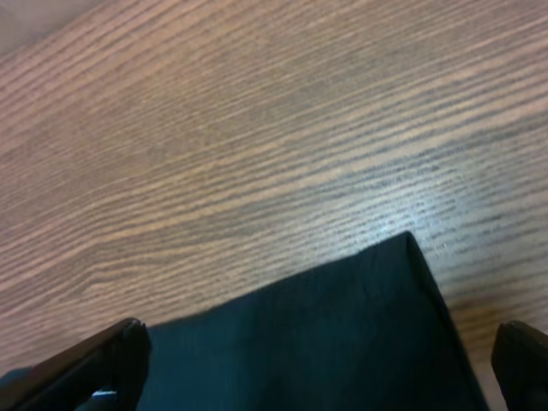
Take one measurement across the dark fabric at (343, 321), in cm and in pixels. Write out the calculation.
True size ≈ 12.2 cm
Opposite edges: (171, 322), (449, 321)
Apparent size = sqrt((449 - 171)^2 + (322 - 321)^2) = 278 px
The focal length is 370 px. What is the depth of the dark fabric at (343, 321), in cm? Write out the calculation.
Distance from the camera = focal length * true size / apparent size = 370 * 12.2 / 278 = 16.2 cm
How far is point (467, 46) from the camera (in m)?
0.16
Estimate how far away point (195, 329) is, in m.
0.17
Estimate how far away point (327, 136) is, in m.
0.17
